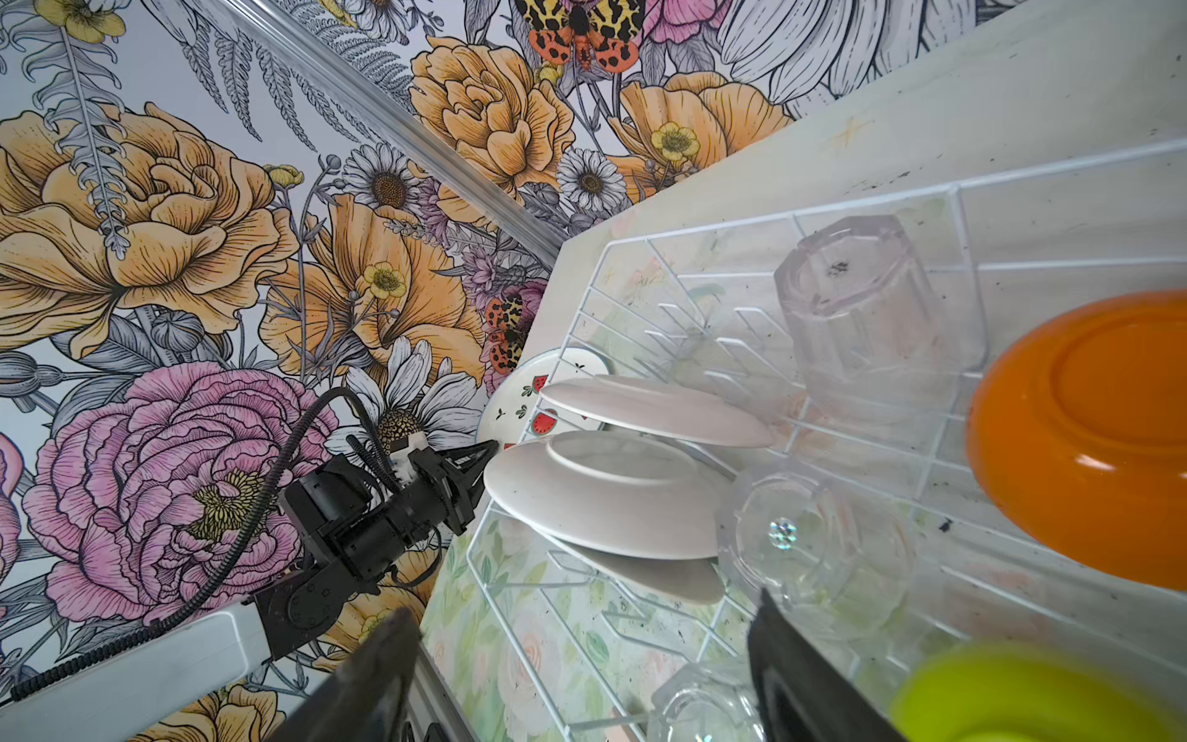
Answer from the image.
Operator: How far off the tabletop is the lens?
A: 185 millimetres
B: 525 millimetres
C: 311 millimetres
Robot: C
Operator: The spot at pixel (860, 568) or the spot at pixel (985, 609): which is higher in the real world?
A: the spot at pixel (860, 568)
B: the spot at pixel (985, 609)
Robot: A
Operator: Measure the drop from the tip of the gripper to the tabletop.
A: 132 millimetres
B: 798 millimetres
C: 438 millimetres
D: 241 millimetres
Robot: D
